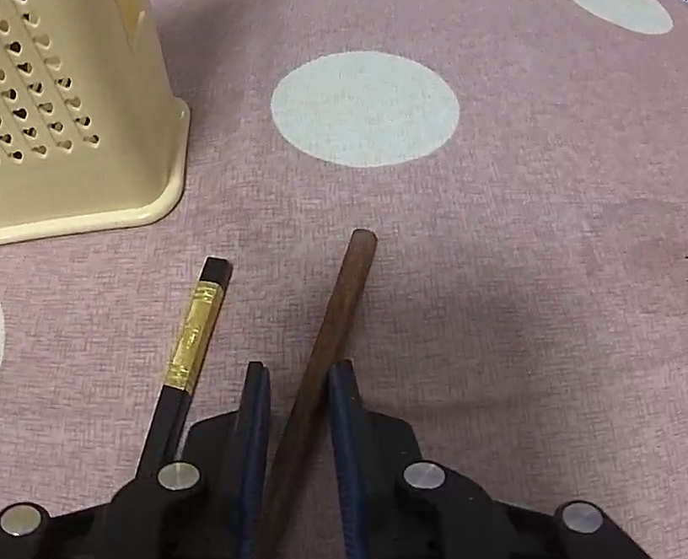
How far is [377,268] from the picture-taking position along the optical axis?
0.492 feet

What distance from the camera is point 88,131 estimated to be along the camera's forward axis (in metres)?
0.126

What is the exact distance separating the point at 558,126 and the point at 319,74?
0.318 feet

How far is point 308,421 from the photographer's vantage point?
12.7 centimetres

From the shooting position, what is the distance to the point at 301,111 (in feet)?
0.609

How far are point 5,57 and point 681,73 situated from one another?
0.905ft

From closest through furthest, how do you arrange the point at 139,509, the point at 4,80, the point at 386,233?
1. the point at 139,509
2. the point at 4,80
3. the point at 386,233

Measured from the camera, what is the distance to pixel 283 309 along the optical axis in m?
0.144

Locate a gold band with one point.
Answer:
[196, 343]

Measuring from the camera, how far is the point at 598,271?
0.147m

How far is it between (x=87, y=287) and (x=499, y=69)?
0.179 m

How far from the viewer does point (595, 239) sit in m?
0.153

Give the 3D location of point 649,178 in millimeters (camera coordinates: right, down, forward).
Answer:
(115, -35, 167)

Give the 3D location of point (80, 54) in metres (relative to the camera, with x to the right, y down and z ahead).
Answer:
(-0.063, -0.054, 0.104)

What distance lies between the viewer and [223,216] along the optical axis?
0.527ft

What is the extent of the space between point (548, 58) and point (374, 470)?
19.7 centimetres

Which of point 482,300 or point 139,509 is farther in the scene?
point 482,300
